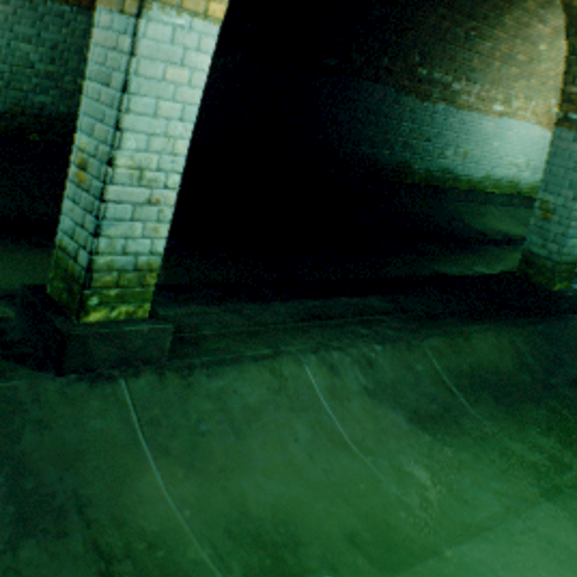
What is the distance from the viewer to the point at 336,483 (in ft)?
12.8

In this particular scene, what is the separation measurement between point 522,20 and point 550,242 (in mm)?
7227

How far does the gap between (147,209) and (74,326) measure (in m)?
0.68

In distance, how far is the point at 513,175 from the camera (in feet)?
49.9

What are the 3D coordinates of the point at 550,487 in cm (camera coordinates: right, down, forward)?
(162, 117, 454)

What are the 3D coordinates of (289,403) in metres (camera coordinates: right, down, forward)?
(0.01, 0.62, 4.22)

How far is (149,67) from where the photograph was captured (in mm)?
3254

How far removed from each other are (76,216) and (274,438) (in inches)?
63.3

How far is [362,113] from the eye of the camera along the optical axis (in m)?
11.4

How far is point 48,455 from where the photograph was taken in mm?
3237

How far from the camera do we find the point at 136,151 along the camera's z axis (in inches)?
134

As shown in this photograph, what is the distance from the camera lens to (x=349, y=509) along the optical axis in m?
3.74

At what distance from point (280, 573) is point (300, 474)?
0.69 meters

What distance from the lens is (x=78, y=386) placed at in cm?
352

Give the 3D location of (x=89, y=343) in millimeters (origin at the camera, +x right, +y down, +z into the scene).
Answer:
(-1001, 238, 3583)

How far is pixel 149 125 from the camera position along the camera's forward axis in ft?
11.1

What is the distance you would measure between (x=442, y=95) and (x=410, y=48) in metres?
1.48
